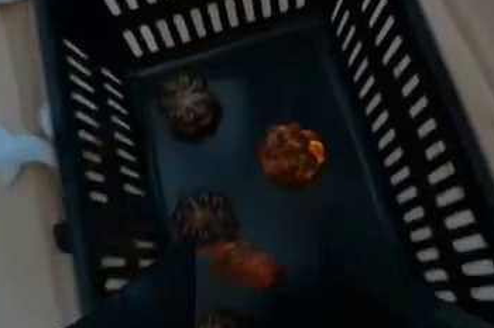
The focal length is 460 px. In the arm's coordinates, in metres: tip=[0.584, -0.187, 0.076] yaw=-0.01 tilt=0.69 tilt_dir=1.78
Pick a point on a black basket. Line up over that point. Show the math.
Black basket: at (421, 138)
Going straight down, the gripper lands at: (269, 284)
Error right in the picture ≈ 0.049 m
Error up in the picture ≈ 0.038 m
Picture right, in the arm's axes = (cos(yaw), sin(yaw)) = (cos(-0.01), sin(-0.01)) = (1.000, -0.010)
Picture up, in the arm's axes = (-sin(yaw), cos(yaw)) = (0.010, 1.000)
Move = error right × picture right + error up × picture up = 0.049 × (1.000, -0.010) + 0.038 × (0.010, 1.000) = (0.049, 0.038) m
Target = tip + move = (0.584, -0.187) + (0.049, 0.038) = (0.633, -0.149) m
Distance to move = √(0.049² + 0.038²) = 0.062 m
Already lined up (within 0.02 m)? 0.062 ≥ 0.02, so no
